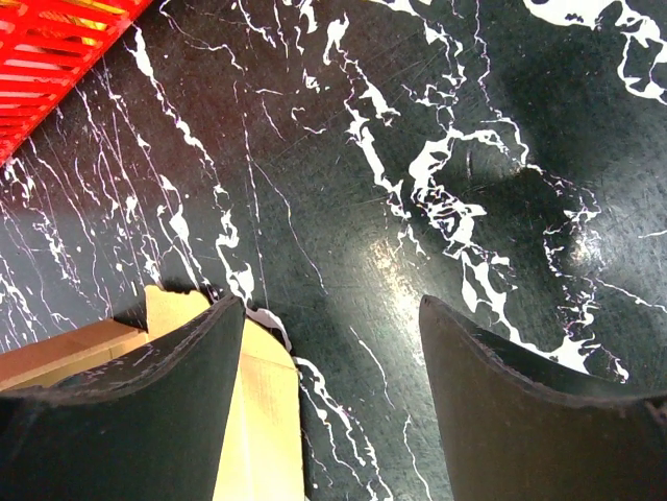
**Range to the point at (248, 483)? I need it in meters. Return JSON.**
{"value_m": 0.306}

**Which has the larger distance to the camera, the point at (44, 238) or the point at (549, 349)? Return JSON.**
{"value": "point at (44, 238)"}

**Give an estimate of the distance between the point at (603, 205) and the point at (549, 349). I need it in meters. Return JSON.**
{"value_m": 0.069}

